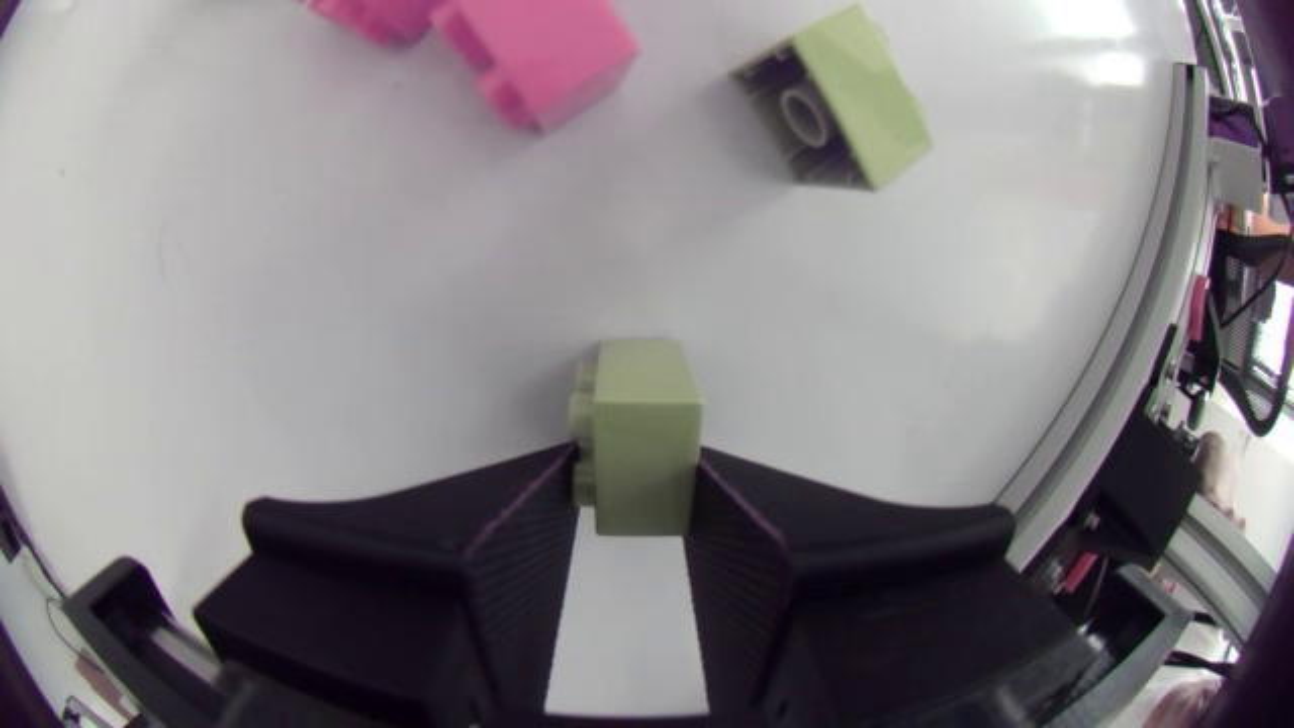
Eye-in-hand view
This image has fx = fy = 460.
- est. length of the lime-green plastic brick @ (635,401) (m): 0.04
